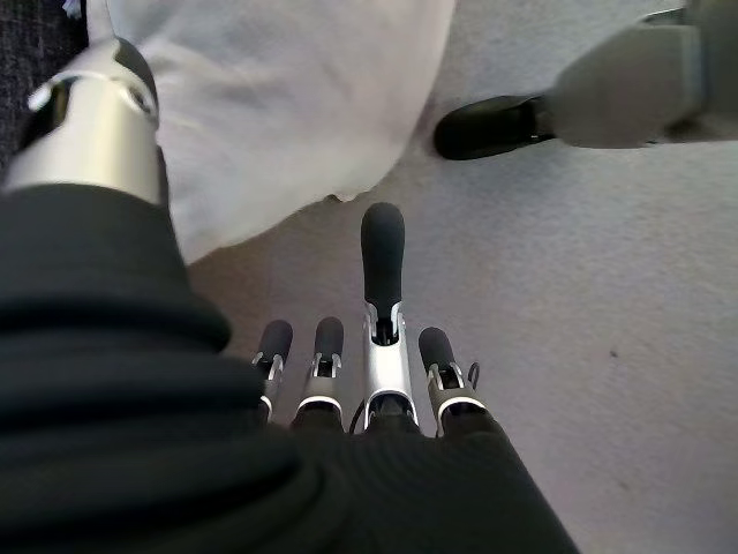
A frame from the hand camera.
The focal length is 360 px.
1. Can you see whether pixel [418, 103] or the spot at [288, 94] is farther from the camera?
Pixel [418, 103]
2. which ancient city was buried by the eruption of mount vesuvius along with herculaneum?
pompeii
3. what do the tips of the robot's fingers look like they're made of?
they look like they're made of a dark, matte rubber or soft plastic.
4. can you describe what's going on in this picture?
a robot hand with black and silver fingers is seen up close, pointing out over a plain greyish floor or surface. a pale, soft-looking piece of material lies at the top left, and part of another grey and black robotic piece reaches in from the top right.
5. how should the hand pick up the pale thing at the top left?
pinch it gently by the edge
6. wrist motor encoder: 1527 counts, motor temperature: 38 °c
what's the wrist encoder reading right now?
1527 counts
